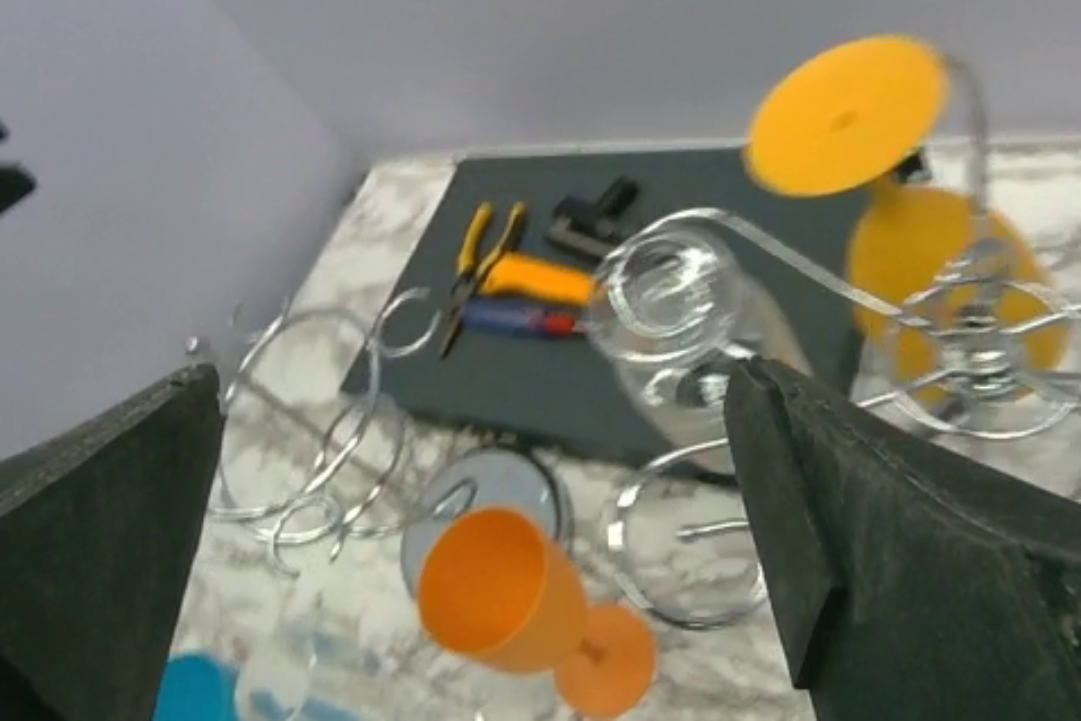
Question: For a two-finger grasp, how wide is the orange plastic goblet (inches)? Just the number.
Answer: 2.6

